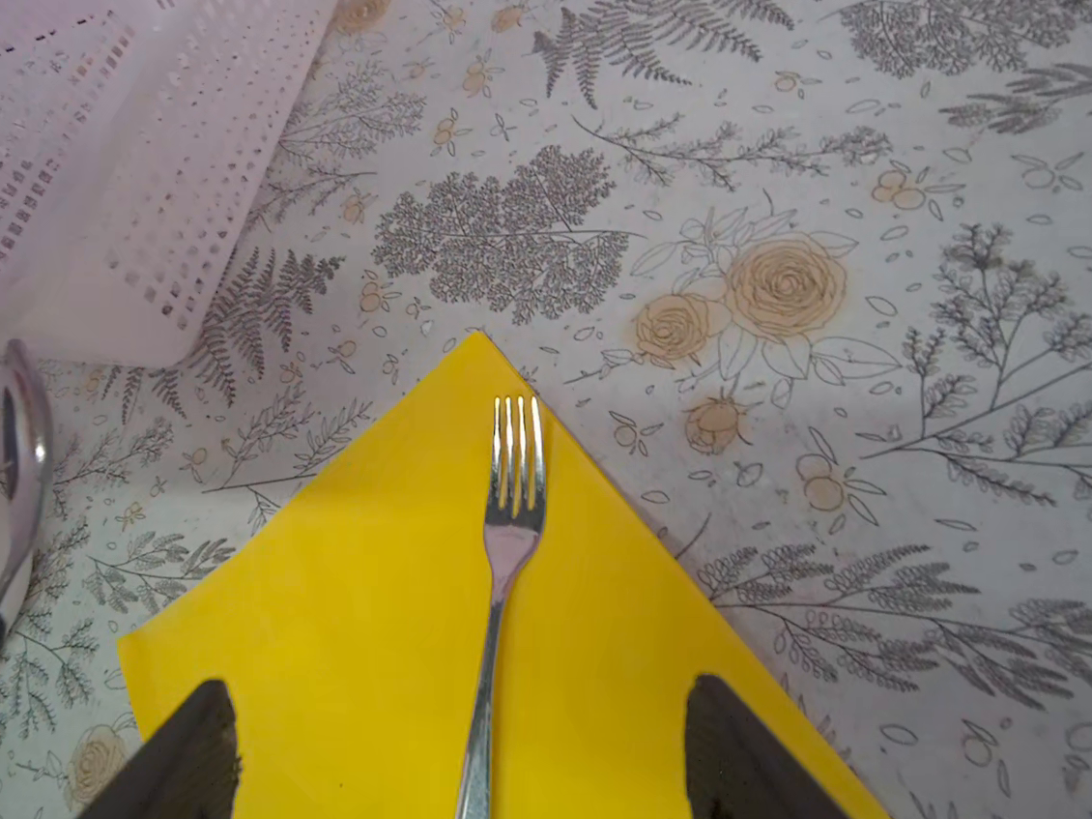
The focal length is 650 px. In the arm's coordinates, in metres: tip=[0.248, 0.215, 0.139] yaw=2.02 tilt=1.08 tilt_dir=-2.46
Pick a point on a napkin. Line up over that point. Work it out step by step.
Napkin: pixel (338, 621)
Going straight down, the gripper lands at: (626, 752)
Error right in the picture ≈ -0.102 m
Error up in the picture ≈ 0.042 m
Picture right, in the arm's axes = (cos(yaw), sin(yaw)) = (cos(2.02), sin(2.02)) = (-0.434, 0.901)
Picture up, in the arm's axes = (-sin(yaw), cos(yaw)) = (-0.901, -0.434)
Move = error right * picture right + error up * picture up = -0.102 * (-0.434, 0.901) + 0.042 * (-0.901, -0.434) = (0.006, -0.110) m
New position = tip + move = (0.248, 0.215) + (0.006, -0.110) = (0.254, 0.105) m
Length of the move = sqrt(0.006^2 + (-0.110)^2) = 0.110 m
Lined up before the move (within 0.02 m)? 0.110 >= 0.02, so no
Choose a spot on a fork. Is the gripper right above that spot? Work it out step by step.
Fork: pixel (518, 460)
Going straight down, the gripper lands at: (626, 752)
Error right in the picture ≈ -0.026 m
Error up in the picture ≈ 0.090 m
Picture right, in the arm's axes = (cos(yaw), sin(yaw)) = (cos(2.02), sin(2.02)) = (-0.434, 0.901)
Picture up, in the arm's axes = (-sin(yaw), cos(yaw)) = (-0.901, -0.434)
Move = error right * picture right + error up * picture up = -0.026 * (-0.434, 0.901) + 0.090 * (-0.901, -0.434) = (-0.070, -0.062) m
New position = tip + move = (0.248, 0.215) + (-0.070, -0.062) = (0.178, 0.153) m
Length of the move = sqrt((-0.070)^2 + (-0.062)^2) = 0.094 m
Lined up (within 0.02 m)? 0.094 >= 0.02, so no
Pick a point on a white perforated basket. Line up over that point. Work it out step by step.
White perforated basket: pixel (145, 146)
Going straight down, the gripper lands at: (626, 752)
Error right in the picture ≈ -0.158 m
Error up in the picture ≈ 0.214 m
Picture right, in the arm's axes = (cos(yaw), sin(yaw)) = (cos(2.02), sin(2.02)) = (-0.434, 0.901)
Picture up, in the arm's axes = (-sin(yaw), cos(yaw)) = (-0.901, -0.434)
Move = error right * picture right + error up * picture up = -0.158 * (-0.434, 0.901) + 0.214 * (-0.901, -0.434) = (-0.124, -0.235) m
New position = tip + move = (0.248, 0.215) + (-0.124, -0.235) = (0.124, -0.020) m
Length of the move = sqrt((-0.124)^2 + (-0.235)^2) = 0.266 m
Lined up before the move (within 0.02 m)? 0.266 >= 0.02, so no
